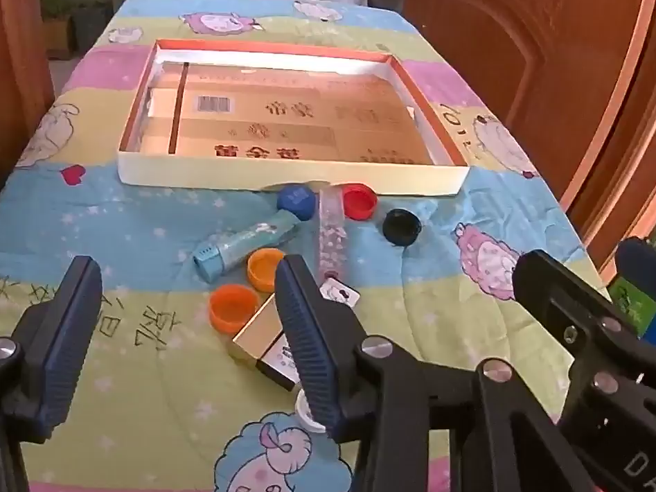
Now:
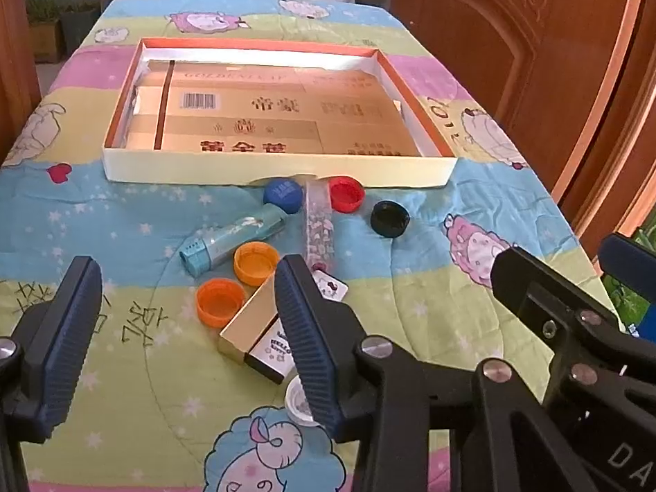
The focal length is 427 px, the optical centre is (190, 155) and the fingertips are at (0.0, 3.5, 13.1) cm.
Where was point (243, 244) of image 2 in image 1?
[256, 249]
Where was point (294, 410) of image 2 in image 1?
[304, 416]
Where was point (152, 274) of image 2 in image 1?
[165, 278]
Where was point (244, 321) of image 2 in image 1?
[257, 327]
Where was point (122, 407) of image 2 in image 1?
[136, 411]
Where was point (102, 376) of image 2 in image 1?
[116, 380]
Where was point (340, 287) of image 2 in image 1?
[352, 295]
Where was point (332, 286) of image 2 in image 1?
[344, 294]
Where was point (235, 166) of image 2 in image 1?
[249, 171]
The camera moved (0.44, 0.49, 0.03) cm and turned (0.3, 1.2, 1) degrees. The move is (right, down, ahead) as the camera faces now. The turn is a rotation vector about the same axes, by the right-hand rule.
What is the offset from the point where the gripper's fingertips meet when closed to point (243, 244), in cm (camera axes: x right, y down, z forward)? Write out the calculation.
In image 1: (256, 249)
Lens distortion: small
With the camera's turn undone = (256, 249) rotated by (-0.3, -1.2, -1) degrees = (249, 250)
Disparity in x = 249 − 243 = 6 px, too small to triangulate
Depth ≈ 28.0 cm
Right of the camera ≈ 3.6 cm
Down from the camera ≈ 6.0 cm
From the fingertips = (right, down, depth) − fingertips = (3.6, 6.0, 28.0) − (0.0, 3.5, 13.1) = (3.6, 2.5, 14.9) cm
Is that point where the fingertips would close? no
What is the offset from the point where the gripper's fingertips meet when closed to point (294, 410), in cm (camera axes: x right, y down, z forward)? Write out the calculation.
In image 1: (304, 416)
Lens distortion: too large to triangulate
Depth ≈ 18.7 cm
Right of the camera ≈ 5.4 cm
Down from the camera ≈ 13.2 cm
From the fingertips = (right, down, depth) − fingertips = (5.4, 13.2, 18.7) − (0.0, 3.5, 13.1) = (5.4, 9.7, 5.6) cm
Is that point where the fingertips would close? no
